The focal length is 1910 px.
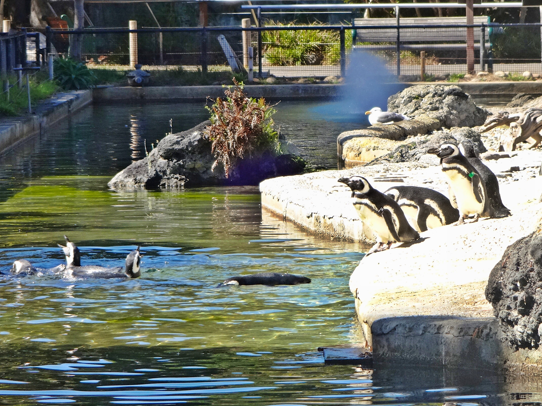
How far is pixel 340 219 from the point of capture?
20437 mm

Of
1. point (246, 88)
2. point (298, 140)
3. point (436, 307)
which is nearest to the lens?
point (436, 307)

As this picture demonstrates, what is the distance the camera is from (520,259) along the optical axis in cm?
1098

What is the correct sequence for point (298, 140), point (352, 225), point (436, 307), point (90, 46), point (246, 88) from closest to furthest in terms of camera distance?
point (436, 307) < point (352, 225) < point (298, 140) < point (246, 88) < point (90, 46)

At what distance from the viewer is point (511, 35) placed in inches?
2209

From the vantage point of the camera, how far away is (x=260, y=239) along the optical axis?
67.0 ft

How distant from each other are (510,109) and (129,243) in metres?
14.9

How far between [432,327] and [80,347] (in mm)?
2532

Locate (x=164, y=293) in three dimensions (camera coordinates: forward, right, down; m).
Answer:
(15.69, -0.87, 0.75)

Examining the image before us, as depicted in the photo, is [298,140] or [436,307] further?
[298,140]

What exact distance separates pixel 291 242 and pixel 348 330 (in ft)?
21.6

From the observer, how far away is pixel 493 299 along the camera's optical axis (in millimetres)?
11163

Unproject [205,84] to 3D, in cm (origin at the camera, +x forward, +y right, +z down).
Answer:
(5346, -184, -333)

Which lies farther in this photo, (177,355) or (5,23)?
(5,23)

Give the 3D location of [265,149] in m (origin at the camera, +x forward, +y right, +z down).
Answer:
(28.75, -0.08, -0.80)

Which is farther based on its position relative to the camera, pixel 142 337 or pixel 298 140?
pixel 298 140

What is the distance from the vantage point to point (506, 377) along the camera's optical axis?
34.9 feet

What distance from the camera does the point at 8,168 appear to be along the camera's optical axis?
30990mm

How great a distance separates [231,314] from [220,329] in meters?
0.80

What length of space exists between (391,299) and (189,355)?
1.49m

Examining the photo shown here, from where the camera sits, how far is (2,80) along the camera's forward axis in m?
41.9

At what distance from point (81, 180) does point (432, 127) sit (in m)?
8.74

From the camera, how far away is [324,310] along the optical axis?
1449cm
